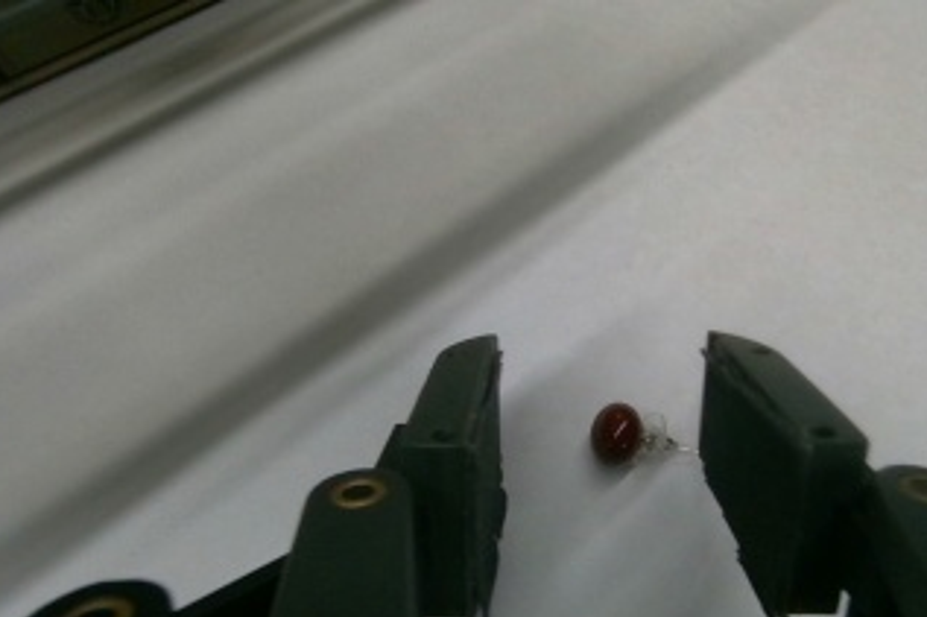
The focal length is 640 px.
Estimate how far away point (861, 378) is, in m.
0.131
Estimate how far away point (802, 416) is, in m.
0.074
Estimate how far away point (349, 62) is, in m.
0.152
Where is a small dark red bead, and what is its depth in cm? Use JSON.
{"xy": [618, 425], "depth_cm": 11.7}
